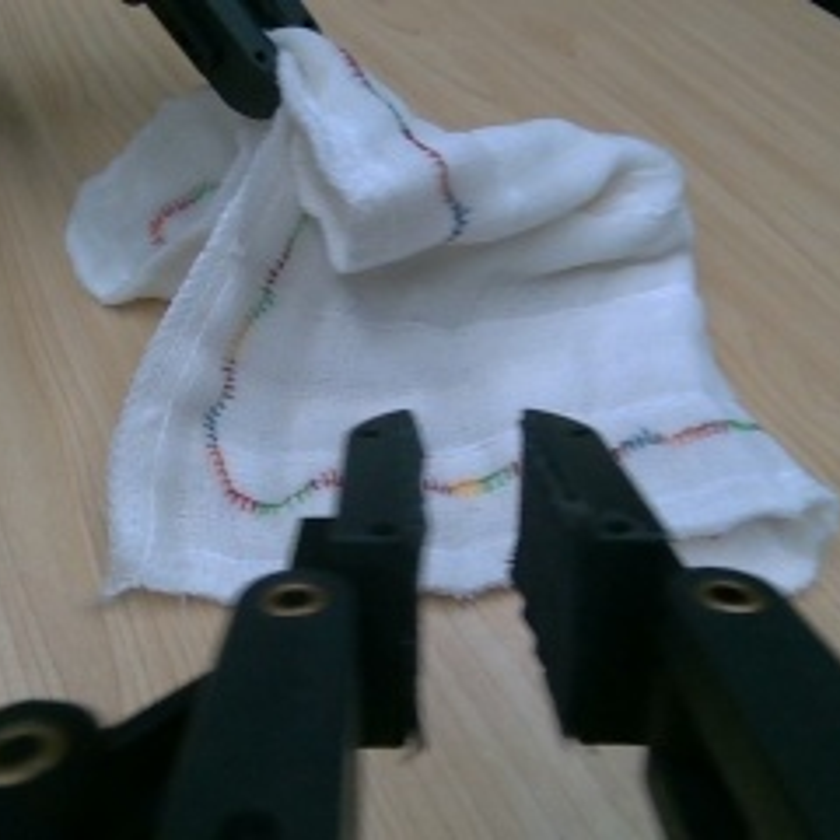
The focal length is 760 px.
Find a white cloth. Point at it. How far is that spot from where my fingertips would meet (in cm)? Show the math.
Where the fingertips would meet: pixel (464, 478), depth ~ 11.2 cm
White cloth: pixel (372, 313), depth ~ 21.9 cm
Forward = object depth - fingertip depth = 21.9 - 11.2 = 10.7 cm
Right of the fingertips ~ -1.8 cm
Down from the fingertips ~ -4.0 cm
Total distance = sqrt(forward**2 + right**2 + down**2) = sqrt(10.7**2 + (-1.8)**2 + (-4.0)**2) = 11.6 cm
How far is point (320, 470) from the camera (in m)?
0.208
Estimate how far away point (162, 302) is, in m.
0.245
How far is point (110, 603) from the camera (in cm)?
18.5
